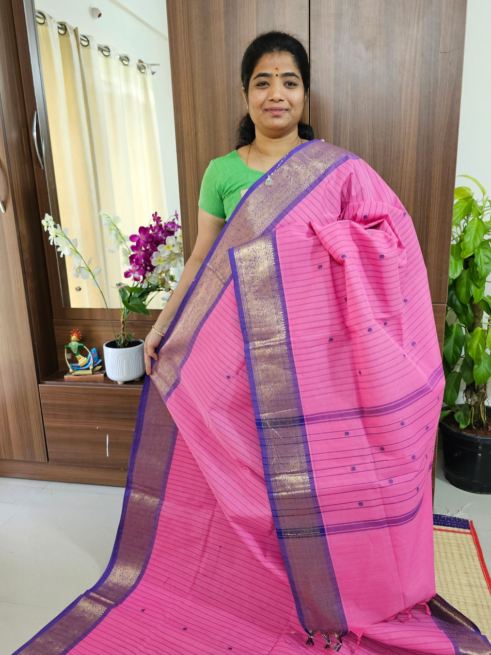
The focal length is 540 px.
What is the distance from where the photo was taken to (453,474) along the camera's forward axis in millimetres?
2079

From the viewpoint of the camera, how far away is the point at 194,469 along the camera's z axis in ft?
4.83

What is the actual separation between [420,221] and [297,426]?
81 cm

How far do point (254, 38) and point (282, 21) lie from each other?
0.09 meters

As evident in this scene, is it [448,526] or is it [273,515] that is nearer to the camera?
[273,515]

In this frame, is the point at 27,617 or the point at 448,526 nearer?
the point at 27,617

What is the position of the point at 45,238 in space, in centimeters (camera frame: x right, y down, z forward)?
(-80, -35, 215)

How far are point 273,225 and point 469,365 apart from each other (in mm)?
1155

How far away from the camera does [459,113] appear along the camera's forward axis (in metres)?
1.51

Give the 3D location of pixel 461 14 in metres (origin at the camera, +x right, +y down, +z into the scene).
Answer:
(0.59, -0.85, 1.45)

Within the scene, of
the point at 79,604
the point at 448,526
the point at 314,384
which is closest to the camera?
the point at 314,384

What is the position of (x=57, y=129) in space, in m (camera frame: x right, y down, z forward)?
(-0.71, -0.75, 2.06)

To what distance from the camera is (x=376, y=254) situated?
1.18m

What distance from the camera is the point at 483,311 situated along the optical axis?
202cm

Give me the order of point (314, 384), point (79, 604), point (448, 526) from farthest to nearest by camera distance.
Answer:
1. point (448, 526)
2. point (79, 604)
3. point (314, 384)

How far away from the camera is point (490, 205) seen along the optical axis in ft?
6.33

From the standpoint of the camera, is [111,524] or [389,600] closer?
[389,600]

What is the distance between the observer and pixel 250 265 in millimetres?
1210

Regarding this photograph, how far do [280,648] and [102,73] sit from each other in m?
1.92

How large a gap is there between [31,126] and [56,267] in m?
0.53

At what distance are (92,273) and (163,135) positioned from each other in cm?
59

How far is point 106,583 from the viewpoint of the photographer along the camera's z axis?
1524 mm

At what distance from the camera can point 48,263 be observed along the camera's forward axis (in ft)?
7.10
